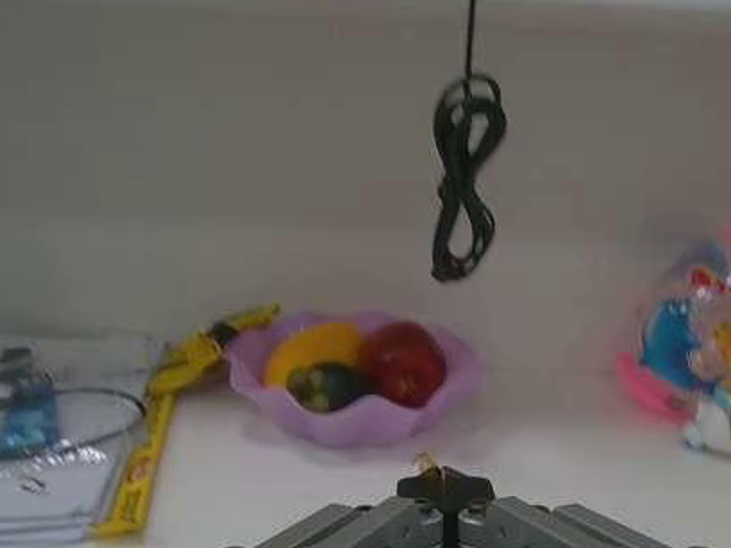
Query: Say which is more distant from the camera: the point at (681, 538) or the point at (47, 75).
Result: the point at (47, 75)
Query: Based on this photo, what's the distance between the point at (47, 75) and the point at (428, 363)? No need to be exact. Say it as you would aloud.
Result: four hundred twenty-eight millimetres
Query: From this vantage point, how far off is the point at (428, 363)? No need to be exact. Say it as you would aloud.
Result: five hundred eighty-five millimetres
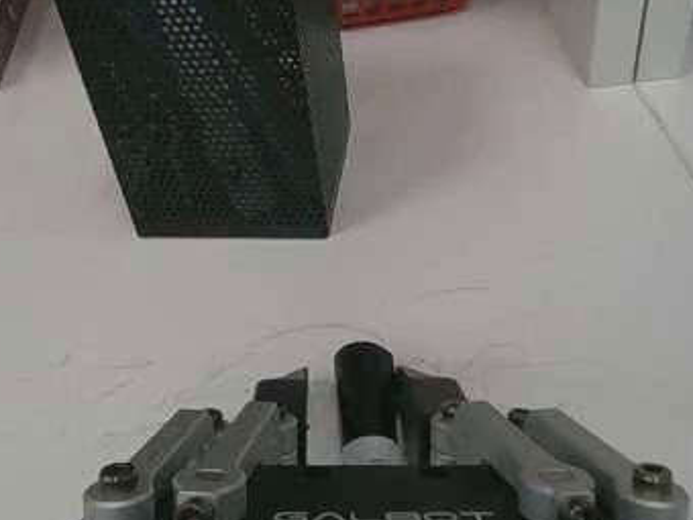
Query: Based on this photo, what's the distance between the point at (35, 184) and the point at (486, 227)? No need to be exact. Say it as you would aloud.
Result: one hundred seventy-nine millimetres
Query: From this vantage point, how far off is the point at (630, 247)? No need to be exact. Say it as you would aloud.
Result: two hundred sixty-three millimetres
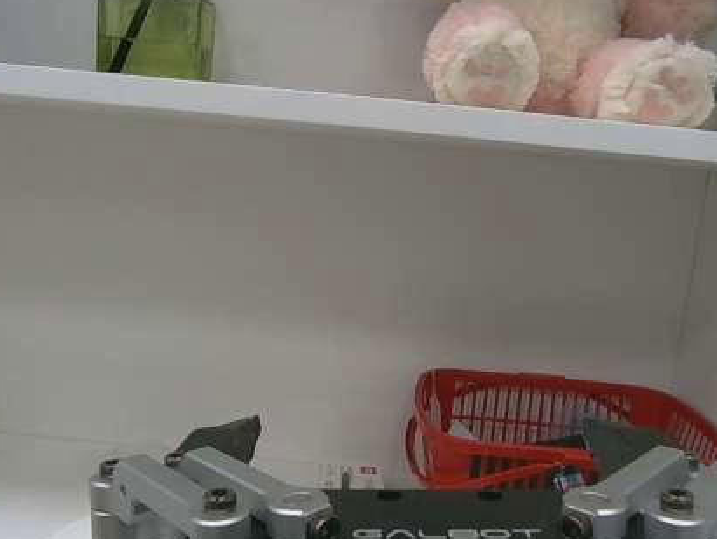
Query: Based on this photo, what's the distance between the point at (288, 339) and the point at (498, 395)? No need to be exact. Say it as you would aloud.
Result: two hundred nine millimetres
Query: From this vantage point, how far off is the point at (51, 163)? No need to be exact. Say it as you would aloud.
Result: six hundred fifty-one millimetres
